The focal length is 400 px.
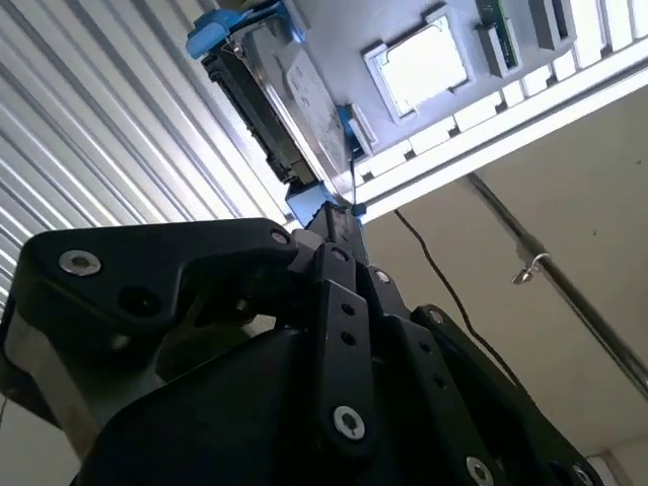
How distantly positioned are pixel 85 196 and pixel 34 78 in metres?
0.101

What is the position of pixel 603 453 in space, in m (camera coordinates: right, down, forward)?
(1.450, 1.087, 2.065)

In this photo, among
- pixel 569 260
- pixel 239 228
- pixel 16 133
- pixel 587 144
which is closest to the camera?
pixel 239 228

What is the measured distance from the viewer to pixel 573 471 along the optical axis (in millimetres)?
78

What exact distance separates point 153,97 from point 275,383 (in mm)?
301

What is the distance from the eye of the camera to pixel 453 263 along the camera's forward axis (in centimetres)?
138.0

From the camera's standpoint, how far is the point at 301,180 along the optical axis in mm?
182

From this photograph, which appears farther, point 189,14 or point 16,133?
point 16,133

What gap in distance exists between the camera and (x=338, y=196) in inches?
7.28

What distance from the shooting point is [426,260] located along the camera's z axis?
1369 mm

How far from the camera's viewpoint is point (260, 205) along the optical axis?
0.365 meters

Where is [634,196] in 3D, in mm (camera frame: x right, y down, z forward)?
(959, -144, 1230)

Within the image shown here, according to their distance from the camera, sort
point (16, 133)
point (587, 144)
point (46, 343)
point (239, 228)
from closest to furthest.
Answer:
point (46, 343)
point (239, 228)
point (16, 133)
point (587, 144)

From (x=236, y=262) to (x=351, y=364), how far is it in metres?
0.038

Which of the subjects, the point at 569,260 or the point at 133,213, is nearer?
the point at 133,213

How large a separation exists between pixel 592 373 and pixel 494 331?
0.551 metres

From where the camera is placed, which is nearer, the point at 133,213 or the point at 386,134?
the point at 386,134

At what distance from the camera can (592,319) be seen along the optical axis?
0.416 meters

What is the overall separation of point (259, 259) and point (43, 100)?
0.316 m

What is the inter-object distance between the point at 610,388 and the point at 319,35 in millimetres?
2107

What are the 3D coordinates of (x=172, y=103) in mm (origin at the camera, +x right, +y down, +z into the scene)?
(-119, -110, 314)

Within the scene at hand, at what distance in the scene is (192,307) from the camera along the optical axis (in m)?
0.096

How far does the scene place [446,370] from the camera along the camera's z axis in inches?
3.51
